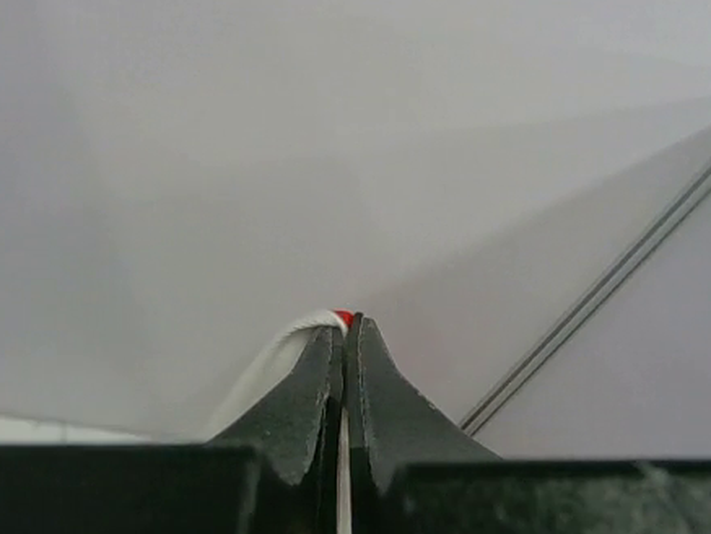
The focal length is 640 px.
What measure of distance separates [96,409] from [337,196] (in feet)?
1.449

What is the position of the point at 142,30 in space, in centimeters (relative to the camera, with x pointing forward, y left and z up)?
(58.1, 19.7, 21.9)

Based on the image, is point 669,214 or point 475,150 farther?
point 669,214

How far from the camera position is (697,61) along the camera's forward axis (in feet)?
2.713

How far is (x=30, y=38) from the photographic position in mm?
554

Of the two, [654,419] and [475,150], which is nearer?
[475,150]

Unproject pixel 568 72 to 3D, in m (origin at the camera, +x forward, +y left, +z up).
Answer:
(0.767, -0.259, 0.236)

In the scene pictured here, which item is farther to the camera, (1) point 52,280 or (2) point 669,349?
(2) point 669,349

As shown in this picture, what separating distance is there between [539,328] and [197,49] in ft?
2.436

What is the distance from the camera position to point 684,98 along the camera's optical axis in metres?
0.862

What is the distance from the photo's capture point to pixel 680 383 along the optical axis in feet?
3.074

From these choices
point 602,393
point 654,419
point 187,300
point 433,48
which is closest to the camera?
point 433,48

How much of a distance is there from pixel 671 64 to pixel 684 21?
2.20 inches

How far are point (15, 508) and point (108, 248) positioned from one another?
28.79 inches

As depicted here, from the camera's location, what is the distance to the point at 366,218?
0.816 meters

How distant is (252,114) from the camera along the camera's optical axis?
672 millimetres

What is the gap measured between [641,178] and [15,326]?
0.867 metres

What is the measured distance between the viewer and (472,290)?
0.974 metres

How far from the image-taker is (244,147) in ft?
2.272

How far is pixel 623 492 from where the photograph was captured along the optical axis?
0.032 meters

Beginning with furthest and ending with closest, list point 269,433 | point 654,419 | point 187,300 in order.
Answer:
point 654,419
point 187,300
point 269,433

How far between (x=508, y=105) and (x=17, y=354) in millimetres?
667

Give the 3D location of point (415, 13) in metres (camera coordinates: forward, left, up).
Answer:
(0.656, -0.063, 0.264)
